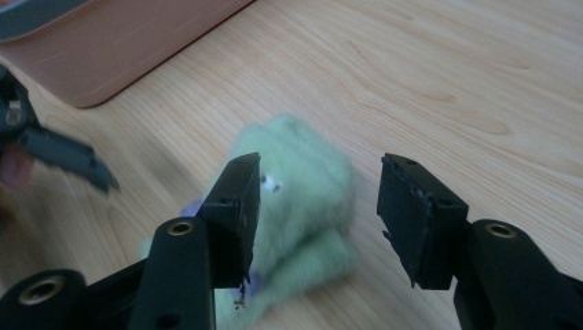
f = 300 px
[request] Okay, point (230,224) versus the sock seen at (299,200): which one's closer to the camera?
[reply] It looks like point (230,224) is nearer.
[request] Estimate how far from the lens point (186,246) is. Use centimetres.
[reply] 6cm, roughly.
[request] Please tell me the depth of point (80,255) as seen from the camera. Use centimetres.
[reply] It's 19cm away.
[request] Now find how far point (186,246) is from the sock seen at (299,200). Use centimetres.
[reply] About 9cm, straight-line.
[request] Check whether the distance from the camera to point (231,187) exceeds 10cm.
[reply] No
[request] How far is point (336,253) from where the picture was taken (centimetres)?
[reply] Roughly 15cm.
